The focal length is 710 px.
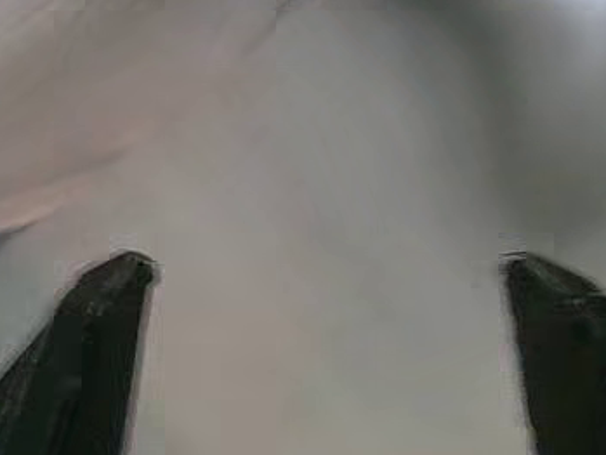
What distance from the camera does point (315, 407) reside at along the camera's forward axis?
80.2 cm

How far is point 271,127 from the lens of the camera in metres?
0.75

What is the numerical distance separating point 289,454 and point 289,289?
212 mm

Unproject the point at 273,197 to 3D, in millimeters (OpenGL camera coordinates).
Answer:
(-33, 34, -765)

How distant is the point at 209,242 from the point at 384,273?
0.20 m

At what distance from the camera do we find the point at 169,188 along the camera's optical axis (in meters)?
0.78

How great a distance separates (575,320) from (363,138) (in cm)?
64.9

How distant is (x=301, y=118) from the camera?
2.422ft

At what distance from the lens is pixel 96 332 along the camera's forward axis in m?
0.08

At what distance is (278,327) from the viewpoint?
0.79m

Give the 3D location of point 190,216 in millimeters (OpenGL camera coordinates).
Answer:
(-126, 13, -779)

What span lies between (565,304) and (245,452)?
810mm

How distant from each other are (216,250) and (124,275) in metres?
0.71

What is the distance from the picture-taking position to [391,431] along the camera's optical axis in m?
0.78

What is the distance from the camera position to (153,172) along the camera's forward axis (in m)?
0.77

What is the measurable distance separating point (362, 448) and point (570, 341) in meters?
0.75

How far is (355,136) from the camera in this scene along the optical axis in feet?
2.40

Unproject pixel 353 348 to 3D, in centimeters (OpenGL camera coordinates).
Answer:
(5.5, -13.2, -78.5)
